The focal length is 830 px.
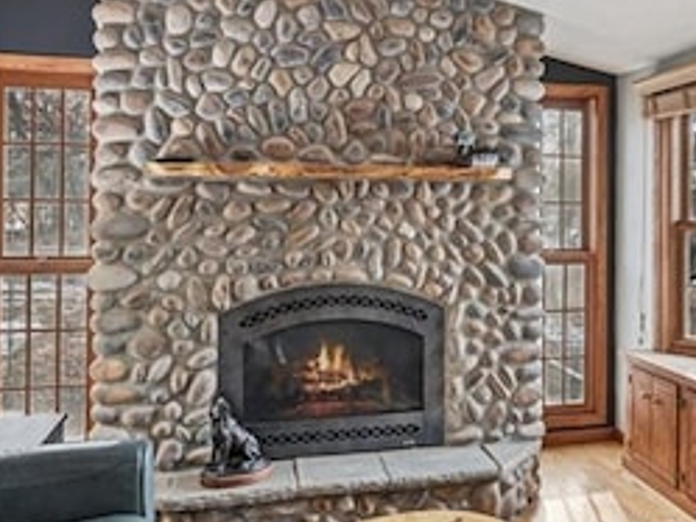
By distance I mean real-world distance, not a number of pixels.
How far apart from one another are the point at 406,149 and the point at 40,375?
2128 mm

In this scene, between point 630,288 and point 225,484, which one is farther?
point 630,288

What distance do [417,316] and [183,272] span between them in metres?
1.07

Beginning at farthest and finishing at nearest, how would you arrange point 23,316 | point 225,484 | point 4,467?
point 23,316 → point 225,484 → point 4,467

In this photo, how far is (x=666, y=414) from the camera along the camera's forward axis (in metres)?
3.81

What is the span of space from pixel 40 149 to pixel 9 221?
38 centimetres

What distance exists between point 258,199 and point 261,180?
9 cm

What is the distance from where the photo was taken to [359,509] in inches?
138

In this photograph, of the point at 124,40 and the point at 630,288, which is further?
the point at 630,288

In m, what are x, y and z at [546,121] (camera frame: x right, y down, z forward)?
(1.20, -0.84, 4.82)

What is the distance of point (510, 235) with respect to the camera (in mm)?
3919

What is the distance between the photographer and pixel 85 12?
4.20 meters

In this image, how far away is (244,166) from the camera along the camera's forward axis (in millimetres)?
3557

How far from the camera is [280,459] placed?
375 centimetres

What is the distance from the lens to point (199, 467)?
3724 mm

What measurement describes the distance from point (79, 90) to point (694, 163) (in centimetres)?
315

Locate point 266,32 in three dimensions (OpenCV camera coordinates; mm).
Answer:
(-345, -1027, 3708)

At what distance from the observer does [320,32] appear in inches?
147

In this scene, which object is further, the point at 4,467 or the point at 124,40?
the point at 124,40

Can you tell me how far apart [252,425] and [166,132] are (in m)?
1.34

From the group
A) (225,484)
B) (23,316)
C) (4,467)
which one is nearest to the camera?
(4,467)

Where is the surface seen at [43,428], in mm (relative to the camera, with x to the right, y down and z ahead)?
(-1096, 606, 3256)

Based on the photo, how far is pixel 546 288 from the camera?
190 inches
